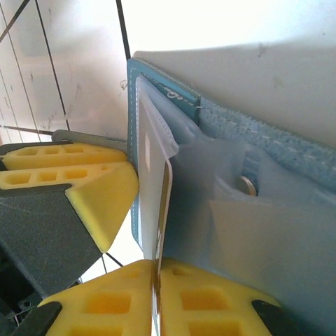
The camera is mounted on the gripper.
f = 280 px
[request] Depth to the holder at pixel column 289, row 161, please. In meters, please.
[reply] Around 0.071 m.
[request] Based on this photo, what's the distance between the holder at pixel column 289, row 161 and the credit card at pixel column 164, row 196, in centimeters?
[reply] Somewhere around 3.8 cm.
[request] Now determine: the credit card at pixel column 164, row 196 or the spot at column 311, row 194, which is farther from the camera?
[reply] The credit card at pixel column 164, row 196 is further.
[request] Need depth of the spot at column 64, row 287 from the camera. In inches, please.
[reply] About 4.7 in from the camera.
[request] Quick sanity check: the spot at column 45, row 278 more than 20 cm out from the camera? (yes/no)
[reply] No
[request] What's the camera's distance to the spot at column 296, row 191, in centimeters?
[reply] Roughly 6.9 cm.
